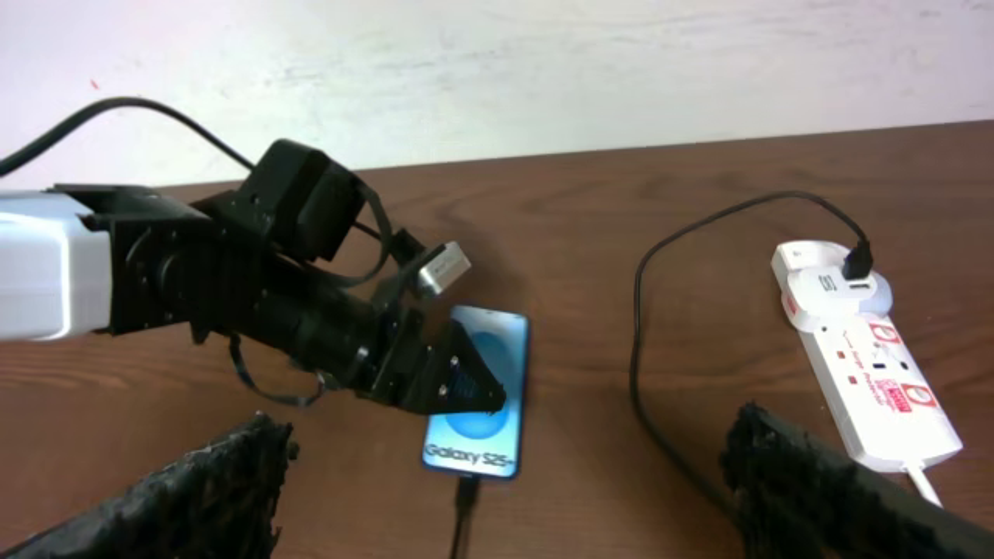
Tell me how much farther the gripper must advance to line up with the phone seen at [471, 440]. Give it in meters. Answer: 0.241
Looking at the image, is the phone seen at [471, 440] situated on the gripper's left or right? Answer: left
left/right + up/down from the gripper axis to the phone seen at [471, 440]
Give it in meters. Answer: left 0.018 and down 0.215
